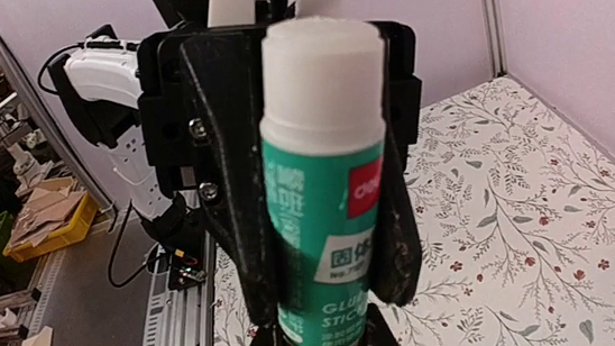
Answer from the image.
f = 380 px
### Would the cap make it through a 1.6 in-wide passage? Answer yes or no.
yes

### I need to know which of the yellow bin and the glue stick is farther from the camera.
yellow bin

